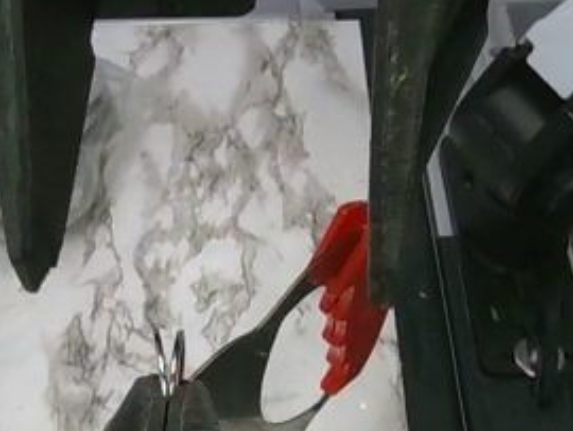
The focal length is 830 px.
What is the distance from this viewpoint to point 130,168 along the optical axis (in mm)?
619

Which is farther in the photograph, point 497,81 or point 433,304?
point 433,304

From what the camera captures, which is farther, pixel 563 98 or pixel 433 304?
pixel 433 304

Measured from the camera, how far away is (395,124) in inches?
5.46

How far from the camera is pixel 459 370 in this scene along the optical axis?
0.523m

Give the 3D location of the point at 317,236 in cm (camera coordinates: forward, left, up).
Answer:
(58.6, -2.0, -1.6)

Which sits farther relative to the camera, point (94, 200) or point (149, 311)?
point (94, 200)

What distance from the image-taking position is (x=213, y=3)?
19.5 cm

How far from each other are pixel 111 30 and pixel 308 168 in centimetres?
22.8

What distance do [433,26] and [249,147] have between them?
502mm

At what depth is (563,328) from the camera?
21.05 inches

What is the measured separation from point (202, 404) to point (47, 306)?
43.8 centimetres

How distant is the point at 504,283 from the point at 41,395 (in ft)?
1.002

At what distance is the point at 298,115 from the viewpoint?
0.659 m

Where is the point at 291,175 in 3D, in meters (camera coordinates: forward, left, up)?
(0.620, -0.002, 0.029)

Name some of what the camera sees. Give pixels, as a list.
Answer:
- keyring [175,374]

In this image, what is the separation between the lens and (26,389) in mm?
500

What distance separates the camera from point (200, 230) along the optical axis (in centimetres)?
58.4
